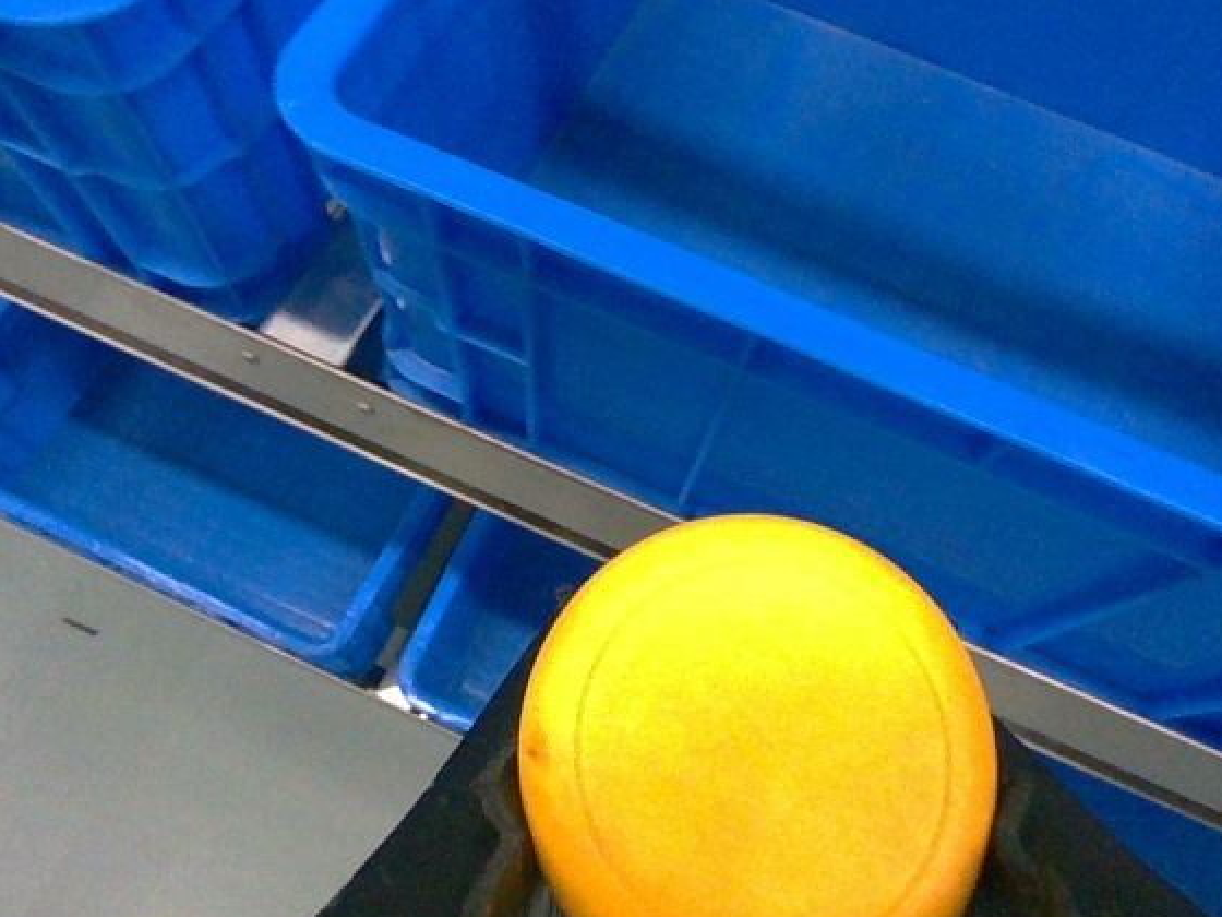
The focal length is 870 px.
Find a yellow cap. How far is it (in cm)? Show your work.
Pixel: (760, 734)
Opposite edges: (522, 728), (991, 728)
Span in pixels = 991 - 522 = 469 px
Physical span ≈ 3.9 cm
Distance from the camera = focal length × physical span / span in pixels = 870 × 3.9 / 469 = 7.2 cm
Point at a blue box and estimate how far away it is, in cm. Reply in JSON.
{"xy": [110, 29], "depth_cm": 23.7}
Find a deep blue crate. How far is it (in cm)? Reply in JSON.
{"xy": [884, 219], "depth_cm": 45.0}
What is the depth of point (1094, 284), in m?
0.448
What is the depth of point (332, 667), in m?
0.743
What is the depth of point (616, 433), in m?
0.312
